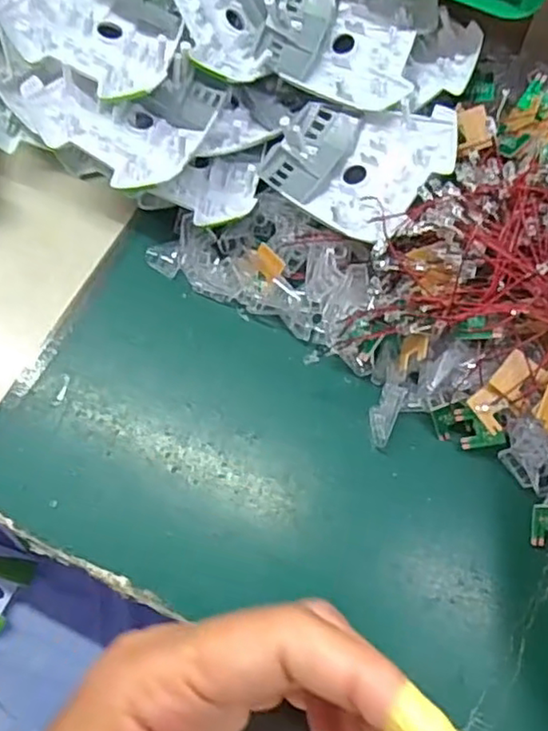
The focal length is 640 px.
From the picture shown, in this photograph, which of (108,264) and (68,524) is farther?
(108,264)

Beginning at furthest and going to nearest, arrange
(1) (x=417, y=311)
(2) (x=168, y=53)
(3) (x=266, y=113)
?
(3) (x=266, y=113) > (2) (x=168, y=53) > (1) (x=417, y=311)

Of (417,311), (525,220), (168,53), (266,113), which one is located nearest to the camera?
(525,220)

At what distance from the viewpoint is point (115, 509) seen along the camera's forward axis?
383 millimetres

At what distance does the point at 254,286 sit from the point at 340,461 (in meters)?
0.13

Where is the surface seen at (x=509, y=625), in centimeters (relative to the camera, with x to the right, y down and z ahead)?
(13.2, 14.7, 34.6)

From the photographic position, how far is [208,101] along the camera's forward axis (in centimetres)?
43.4

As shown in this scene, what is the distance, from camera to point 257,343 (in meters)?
0.42

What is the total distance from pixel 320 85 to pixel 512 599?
342 mm

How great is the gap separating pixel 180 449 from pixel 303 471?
0.08m

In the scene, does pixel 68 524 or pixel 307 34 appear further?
pixel 307 34

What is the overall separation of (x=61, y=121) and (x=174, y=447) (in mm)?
207

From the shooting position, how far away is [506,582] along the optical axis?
35.4 cm

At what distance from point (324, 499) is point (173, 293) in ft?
0.56

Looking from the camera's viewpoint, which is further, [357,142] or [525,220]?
[357,142]

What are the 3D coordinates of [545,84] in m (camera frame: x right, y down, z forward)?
(0.175, -0.181, 0.415)

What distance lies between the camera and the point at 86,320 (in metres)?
0.43

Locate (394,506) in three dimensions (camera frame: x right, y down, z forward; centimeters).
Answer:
(7.2, 8.4, 37.5)

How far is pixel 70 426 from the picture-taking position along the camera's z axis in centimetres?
40.3

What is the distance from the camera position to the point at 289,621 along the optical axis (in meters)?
0.15

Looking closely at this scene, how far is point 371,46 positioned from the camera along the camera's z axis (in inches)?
17.23

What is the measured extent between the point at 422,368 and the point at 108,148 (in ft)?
0.76

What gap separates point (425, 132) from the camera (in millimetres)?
405
